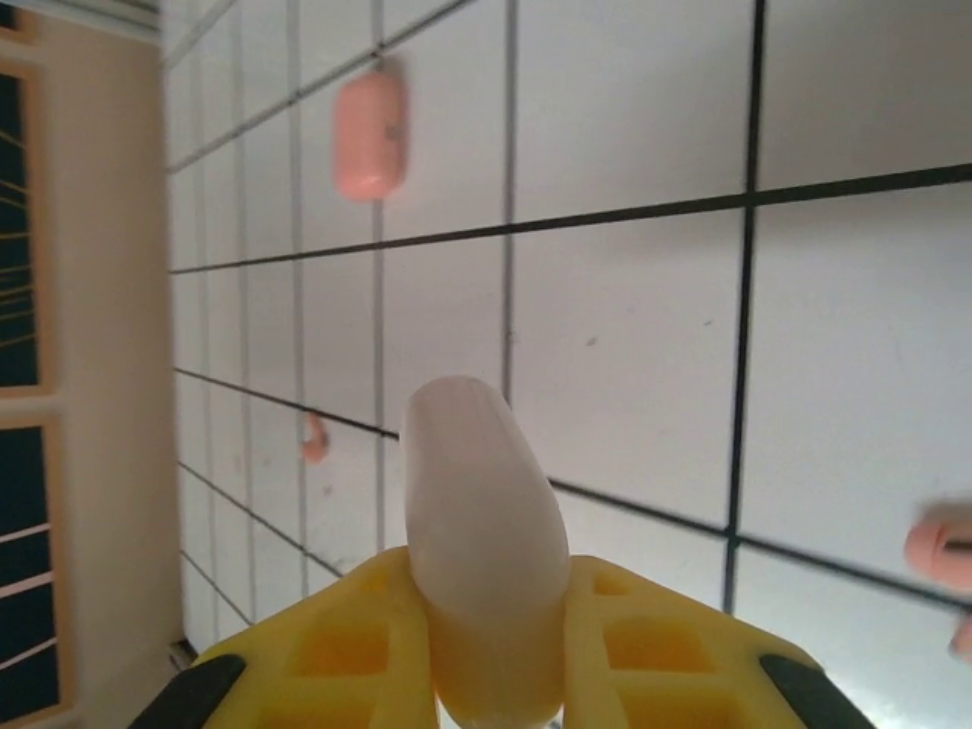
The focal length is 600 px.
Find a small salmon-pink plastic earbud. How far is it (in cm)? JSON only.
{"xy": [315, 447], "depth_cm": 37.8}
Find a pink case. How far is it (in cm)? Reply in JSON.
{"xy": [369, 107], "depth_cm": 28.6}
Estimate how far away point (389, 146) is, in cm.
28.7
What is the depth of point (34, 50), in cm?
59.8
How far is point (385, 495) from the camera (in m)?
0.329
